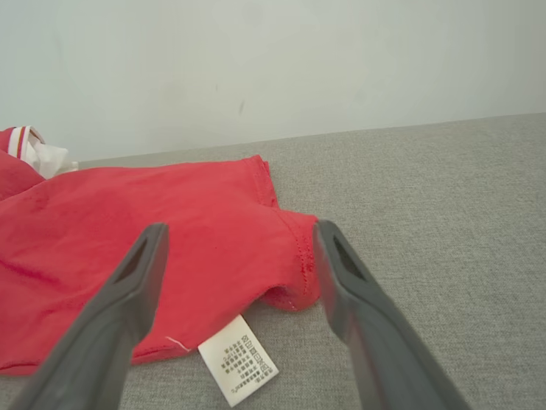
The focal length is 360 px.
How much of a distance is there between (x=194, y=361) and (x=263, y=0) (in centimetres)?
49.2

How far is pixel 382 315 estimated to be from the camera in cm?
7.7

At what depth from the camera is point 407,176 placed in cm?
29.9

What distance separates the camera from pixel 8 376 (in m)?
0.182

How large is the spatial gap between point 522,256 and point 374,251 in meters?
0.082

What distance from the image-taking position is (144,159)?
0.437 metres

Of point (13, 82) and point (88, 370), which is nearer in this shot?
point (88, 370)

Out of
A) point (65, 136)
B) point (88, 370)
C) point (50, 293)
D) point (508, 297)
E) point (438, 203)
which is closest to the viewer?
point (88, 370)

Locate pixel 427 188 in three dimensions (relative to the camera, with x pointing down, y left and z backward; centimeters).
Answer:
(-1.2, -11.8, -28.0)

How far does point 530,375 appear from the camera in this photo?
0.154 metres

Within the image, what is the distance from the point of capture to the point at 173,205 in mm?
254

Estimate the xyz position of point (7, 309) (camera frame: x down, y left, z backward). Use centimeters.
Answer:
(6.5, 16.5, -20.9)

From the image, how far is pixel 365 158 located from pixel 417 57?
0.279m

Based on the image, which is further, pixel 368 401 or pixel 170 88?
pixel 170 88

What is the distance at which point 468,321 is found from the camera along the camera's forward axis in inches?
7.01

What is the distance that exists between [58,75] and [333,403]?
25.19 inches

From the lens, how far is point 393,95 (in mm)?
556

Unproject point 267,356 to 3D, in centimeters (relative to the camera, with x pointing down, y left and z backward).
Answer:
(7.1, 0.2, -16.5)

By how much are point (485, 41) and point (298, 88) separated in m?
0.263

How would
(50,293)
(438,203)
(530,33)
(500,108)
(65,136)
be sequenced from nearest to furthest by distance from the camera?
1. (50,293)
2. (438,203)
3. (530,33)
4. (500,108)
5. (65,136)

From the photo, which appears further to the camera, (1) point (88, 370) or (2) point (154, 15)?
(2) point (154, 15)

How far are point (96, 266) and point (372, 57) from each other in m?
0.473

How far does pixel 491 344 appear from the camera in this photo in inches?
6.58
